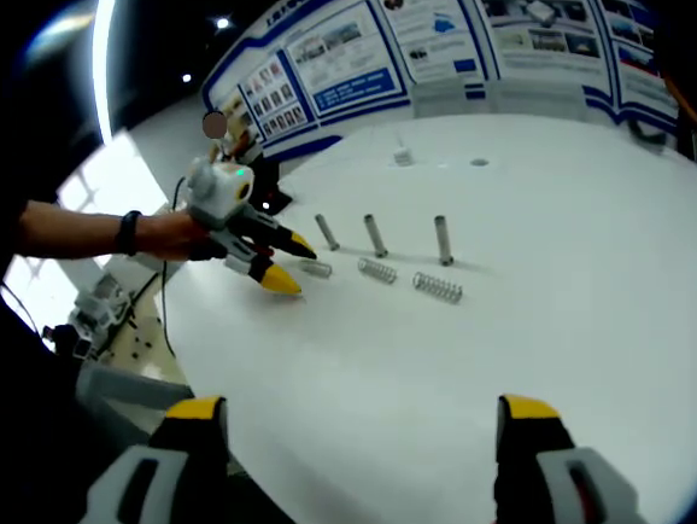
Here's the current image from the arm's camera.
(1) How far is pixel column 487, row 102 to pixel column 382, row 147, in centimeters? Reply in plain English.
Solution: Pixel column 487, row 102 and pixel column 382, row 147 are 53.6 centimeters apart.
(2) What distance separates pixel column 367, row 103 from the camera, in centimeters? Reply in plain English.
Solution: Seen from the camera, pixel column 367, row 103 lies at a depth of 218.6 centimeters.
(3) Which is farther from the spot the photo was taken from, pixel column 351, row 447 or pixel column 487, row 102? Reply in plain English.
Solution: Comparing pixel column 351, row 447 with pixel column 487, row 102, the object at greater depth is pixel column 487, row 102.
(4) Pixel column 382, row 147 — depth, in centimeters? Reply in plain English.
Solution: Along the camera's viewing axis, pixel column 382, row 147 is 73.2 centimeters out.
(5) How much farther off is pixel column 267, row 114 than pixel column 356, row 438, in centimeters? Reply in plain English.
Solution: Depth-wise, pixel column 267, row 114 exceeds pixel column 356, row 438 by 282.0 centimeters.
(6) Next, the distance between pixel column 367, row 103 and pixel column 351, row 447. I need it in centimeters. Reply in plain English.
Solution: Measured point to point, pixel column 367, row 103 and pixel column 351, row 447 are 268.1 centimeters apart.
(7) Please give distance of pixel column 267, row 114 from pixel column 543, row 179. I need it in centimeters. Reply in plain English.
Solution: The straight-line distance between pixel column 267, row 114 and pixel column 543, row 179 is 360.2 centimeters.
